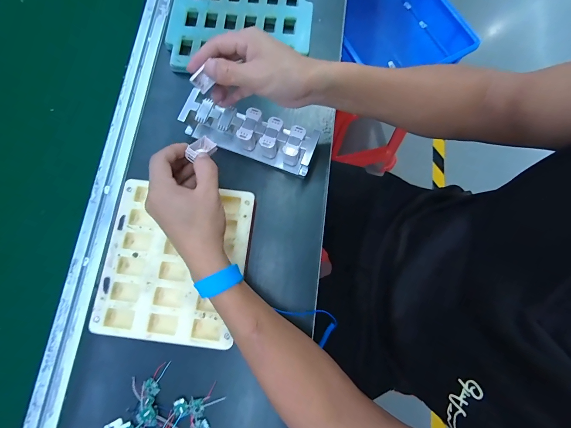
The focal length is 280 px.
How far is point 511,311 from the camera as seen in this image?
0.718 ft

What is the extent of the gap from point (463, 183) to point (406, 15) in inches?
26.75

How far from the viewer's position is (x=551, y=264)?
0.199 meters

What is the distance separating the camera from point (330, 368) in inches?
11.73

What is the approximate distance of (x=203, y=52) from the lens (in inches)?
12.10

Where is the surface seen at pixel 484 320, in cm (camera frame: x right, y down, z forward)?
(17.6, 9.4, 24.6)

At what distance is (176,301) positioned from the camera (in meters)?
0.347

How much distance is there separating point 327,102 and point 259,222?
0.608 ft

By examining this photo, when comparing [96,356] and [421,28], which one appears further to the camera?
[421,28]

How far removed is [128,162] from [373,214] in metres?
0.397

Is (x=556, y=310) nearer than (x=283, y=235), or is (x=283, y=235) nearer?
(x=556, y=310)

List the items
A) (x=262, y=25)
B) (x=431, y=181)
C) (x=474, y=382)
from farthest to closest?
(x=431, y=181) → (x=262, y=25) → (x=474, y=382)

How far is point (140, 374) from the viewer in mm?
350

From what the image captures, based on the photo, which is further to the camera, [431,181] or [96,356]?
[431,181]

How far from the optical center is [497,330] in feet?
0.742

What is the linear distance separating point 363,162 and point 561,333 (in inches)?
34.68

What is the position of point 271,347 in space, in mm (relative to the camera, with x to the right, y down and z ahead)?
(-14, 133, 278)

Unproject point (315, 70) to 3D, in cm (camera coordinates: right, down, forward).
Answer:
(3.2, -15.5, 30.0)

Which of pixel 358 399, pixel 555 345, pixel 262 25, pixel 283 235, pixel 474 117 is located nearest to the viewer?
pixel 555 345

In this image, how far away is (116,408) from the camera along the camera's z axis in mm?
345

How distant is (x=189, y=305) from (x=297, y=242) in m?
0.165

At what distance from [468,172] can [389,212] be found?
0.870m

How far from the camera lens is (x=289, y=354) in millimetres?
282
